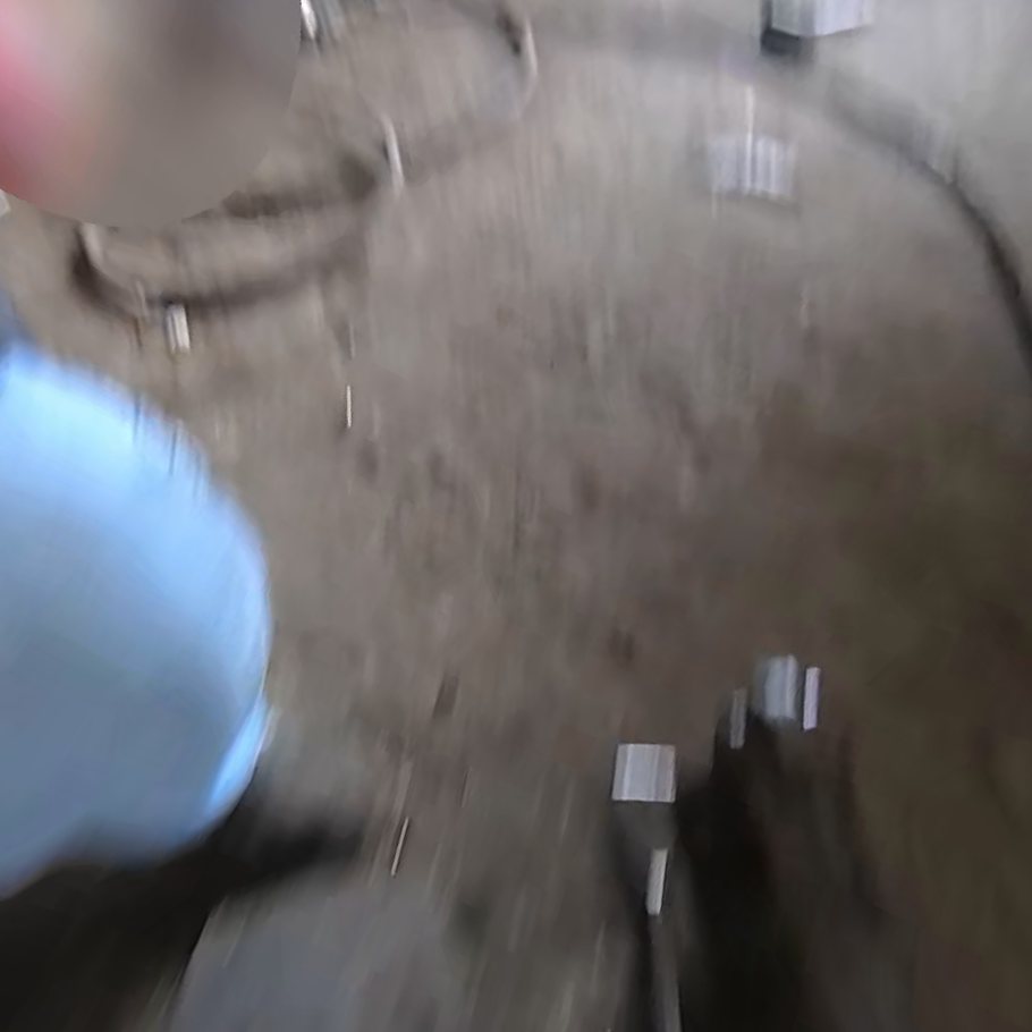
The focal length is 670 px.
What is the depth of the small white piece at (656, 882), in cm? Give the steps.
Endpoints: (659, 848), (651, 916)
Real span ≈ 4.6 cm
Span in pixels = sqrt((659 - 651)^2 + (916 - 848)^2) = 68 px
Distance = focal length * real span / span in pixels = 670 * 4.6 / 68 = 45.3 cm
